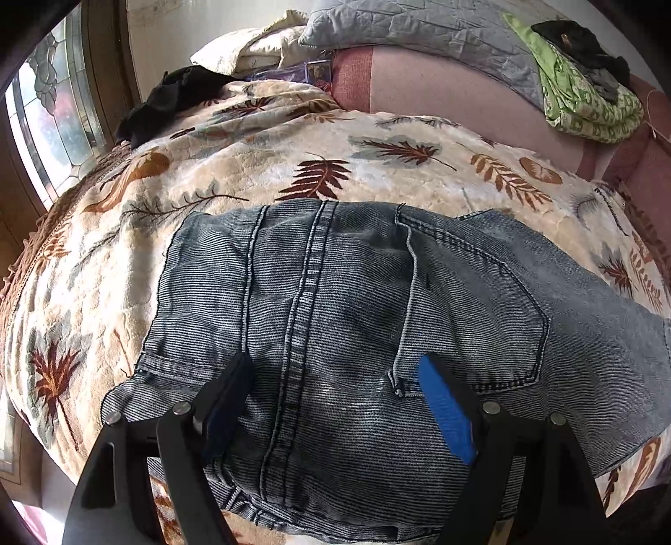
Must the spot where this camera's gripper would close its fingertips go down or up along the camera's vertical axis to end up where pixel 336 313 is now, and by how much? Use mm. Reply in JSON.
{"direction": "up", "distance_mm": 24}

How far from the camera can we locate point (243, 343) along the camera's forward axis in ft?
0.361

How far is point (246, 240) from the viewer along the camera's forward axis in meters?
0.135

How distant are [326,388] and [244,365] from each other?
3.5cm

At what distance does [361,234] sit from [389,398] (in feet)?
0.287

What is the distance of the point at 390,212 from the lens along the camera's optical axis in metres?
0.161

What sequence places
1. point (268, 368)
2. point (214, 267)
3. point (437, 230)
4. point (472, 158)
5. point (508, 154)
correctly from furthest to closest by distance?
point (508, 154) > point (472, 158) > point (437, 230) > point (214, 267) > point (268, 368)

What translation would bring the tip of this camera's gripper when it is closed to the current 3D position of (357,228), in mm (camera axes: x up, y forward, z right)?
(70, 15, 13)

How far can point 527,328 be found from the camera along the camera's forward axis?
13.4 cm

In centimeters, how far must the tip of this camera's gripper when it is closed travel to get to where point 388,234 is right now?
7.6

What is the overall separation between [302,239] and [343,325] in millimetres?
52

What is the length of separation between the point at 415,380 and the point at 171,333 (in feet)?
0.401

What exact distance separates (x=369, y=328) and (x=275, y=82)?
61.3 centimetres

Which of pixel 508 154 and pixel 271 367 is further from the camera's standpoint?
pixel 508 154

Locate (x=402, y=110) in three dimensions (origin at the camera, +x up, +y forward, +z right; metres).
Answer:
(0.401, 0.463, 0.153)

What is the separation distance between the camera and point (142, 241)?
185 millimetres

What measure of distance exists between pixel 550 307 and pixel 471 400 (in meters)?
0.141

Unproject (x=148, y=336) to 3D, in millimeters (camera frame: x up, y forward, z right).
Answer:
(-27, 116, -105)

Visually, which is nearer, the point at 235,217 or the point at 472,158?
the point at 235,217

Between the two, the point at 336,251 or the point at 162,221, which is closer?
the point at 336,251

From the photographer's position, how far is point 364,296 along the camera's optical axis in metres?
0.117

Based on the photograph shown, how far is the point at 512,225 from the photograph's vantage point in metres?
0.197

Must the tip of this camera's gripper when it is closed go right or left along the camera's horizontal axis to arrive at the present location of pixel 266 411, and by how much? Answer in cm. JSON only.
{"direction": "left", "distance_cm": 2.8}

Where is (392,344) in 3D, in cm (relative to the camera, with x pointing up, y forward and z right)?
(-2.5, 11.2, 2.6)

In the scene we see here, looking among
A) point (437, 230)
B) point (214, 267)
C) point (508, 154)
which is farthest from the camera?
point (508, 154)

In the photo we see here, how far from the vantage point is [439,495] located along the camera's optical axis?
0.233 ft

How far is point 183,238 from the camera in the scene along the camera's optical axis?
14.2cm
